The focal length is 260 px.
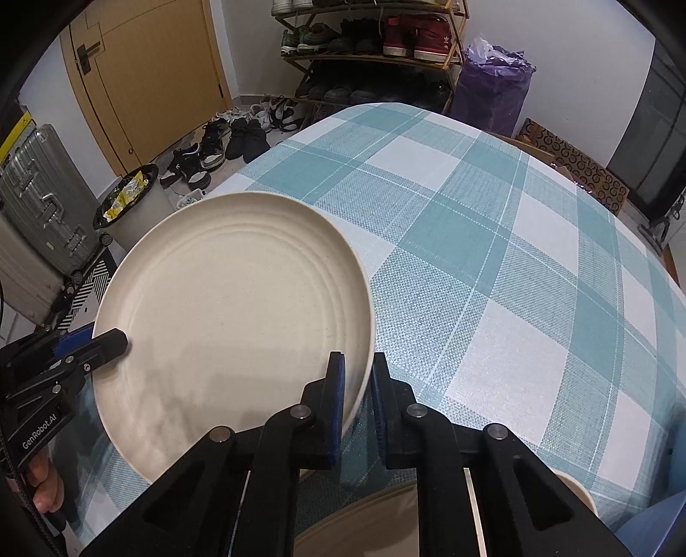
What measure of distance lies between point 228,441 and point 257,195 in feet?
0.533

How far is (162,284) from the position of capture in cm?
15.9

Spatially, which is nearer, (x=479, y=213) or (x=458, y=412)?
(x=458, y=412)

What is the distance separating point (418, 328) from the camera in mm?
153

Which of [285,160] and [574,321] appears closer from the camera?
[574,321]

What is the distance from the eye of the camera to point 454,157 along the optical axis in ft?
0.792

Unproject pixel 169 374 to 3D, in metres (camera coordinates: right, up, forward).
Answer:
(-0.120, -0.050, 0.134)

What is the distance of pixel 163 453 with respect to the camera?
10.6 centimetres

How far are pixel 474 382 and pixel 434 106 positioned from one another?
0.892 m

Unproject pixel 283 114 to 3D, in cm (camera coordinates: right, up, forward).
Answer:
(-34.8, 89.1, 102.4)

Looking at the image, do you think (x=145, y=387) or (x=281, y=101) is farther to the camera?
(x=281, y=101)

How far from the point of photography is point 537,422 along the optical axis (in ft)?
0.397

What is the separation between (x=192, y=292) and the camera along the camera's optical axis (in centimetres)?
15.8

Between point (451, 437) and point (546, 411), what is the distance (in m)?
0.117

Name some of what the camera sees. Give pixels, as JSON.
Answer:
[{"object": "silver suitcase", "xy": [38, 205]}, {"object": "yellow-brown door", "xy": [154, 73]}, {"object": "purple bag", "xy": [493, 85]}]

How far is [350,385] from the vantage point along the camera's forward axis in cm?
11.9

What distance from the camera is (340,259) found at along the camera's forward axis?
151mm

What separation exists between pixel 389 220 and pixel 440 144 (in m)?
0.151
